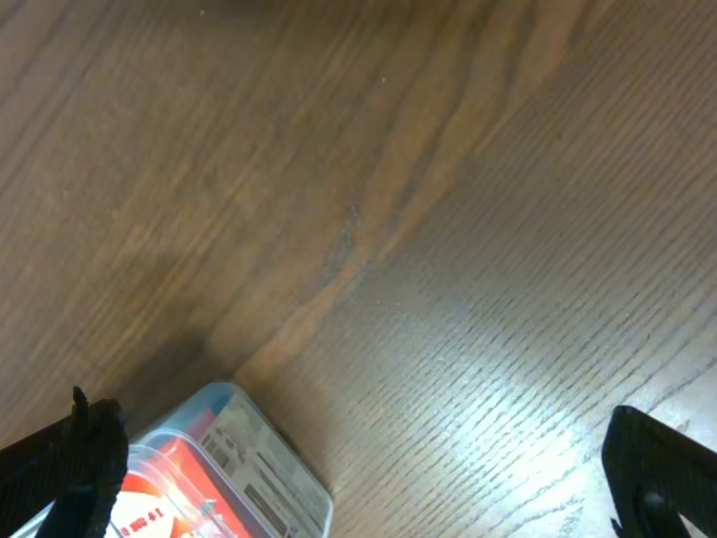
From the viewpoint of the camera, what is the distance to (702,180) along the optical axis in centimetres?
23.1

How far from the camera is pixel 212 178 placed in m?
0.267

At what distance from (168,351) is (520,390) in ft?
0.680

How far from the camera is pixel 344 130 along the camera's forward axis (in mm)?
251

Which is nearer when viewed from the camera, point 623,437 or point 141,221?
point 623,437

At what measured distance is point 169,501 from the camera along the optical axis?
0.235m

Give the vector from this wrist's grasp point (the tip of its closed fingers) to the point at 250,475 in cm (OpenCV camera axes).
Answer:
(-5.6, 7.1, 15.2)

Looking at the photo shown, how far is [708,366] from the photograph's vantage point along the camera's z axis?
25.0 centimetres

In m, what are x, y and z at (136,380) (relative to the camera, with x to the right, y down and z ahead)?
(-0.138, 0.069, 0.302)

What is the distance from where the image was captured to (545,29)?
0.227 meters

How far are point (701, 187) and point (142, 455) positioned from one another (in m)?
0.302

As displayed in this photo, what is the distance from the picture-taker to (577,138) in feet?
0.773

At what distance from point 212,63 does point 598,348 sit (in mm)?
254

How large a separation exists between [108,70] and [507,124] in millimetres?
214

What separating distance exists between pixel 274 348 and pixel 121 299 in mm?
97

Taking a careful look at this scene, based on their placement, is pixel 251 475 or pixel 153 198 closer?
pixel 251 475

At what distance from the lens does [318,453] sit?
11.57 inches

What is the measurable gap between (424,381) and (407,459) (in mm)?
51

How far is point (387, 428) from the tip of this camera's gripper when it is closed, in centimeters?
19.8

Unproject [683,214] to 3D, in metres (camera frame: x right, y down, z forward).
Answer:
(0.161, -0.027, 0.236)

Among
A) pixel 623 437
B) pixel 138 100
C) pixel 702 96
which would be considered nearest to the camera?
pixel 623 437

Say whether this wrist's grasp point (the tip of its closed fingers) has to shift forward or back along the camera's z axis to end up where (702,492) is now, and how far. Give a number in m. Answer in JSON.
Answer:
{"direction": "back", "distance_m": 0.026}

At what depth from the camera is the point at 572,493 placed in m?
0.276

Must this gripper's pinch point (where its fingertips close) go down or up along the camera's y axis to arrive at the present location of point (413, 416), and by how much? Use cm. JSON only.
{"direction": "down", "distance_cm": 5.1}

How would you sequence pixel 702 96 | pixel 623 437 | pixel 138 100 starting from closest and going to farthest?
pixel 623 437 < pixel 702 96 < pixel 138 100

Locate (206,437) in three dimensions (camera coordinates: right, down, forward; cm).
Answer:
(-7.5, 8.3, 24.1)

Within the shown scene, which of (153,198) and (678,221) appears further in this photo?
(153,198)
